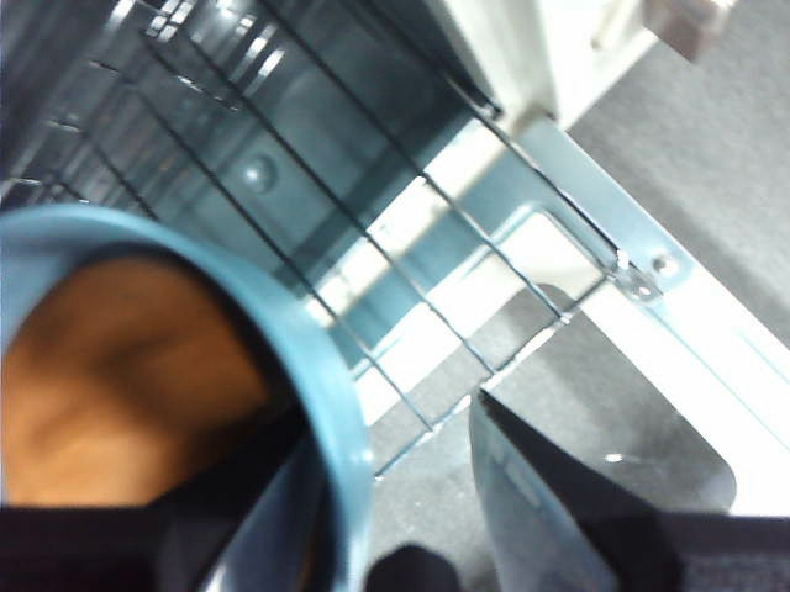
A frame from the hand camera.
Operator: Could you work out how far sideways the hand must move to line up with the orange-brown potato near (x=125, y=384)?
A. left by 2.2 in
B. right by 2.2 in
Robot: A
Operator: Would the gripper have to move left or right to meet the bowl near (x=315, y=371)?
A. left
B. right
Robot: A
